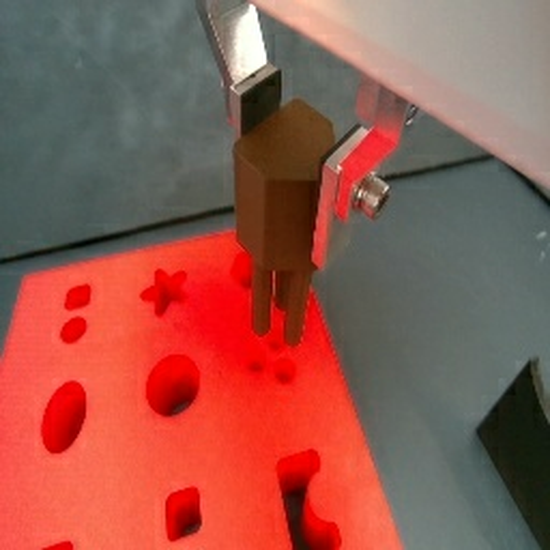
If you measured straight from the red block @ <129, 411> to pixel <155, 469> with a ruler, what would you get, in meters? Return JSON. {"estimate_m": 0.036}
